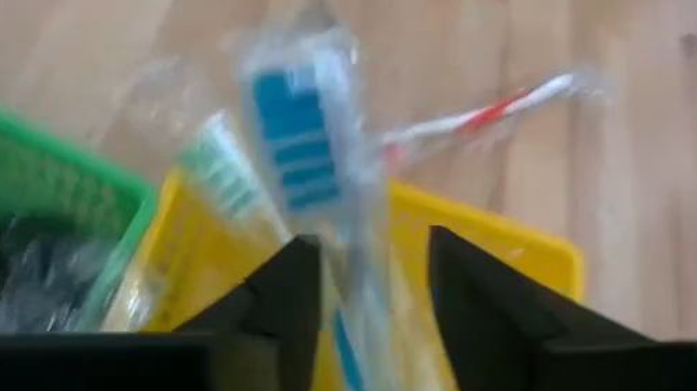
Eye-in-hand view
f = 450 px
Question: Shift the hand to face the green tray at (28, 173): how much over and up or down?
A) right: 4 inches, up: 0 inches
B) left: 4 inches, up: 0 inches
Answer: B

